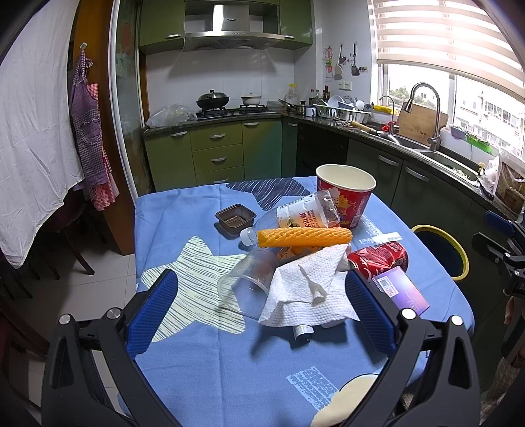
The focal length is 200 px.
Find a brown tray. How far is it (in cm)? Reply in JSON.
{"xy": [235, 217], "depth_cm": 44.5}
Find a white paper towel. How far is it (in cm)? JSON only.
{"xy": [308, 289], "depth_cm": 24.1}
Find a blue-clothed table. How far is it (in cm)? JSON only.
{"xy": [184, 213], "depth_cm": 46.0}
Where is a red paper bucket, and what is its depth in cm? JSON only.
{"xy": [345, 193], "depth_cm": 34.8}
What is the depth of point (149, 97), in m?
1.57
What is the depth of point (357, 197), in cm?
34.7
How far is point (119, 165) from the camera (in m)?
0.94
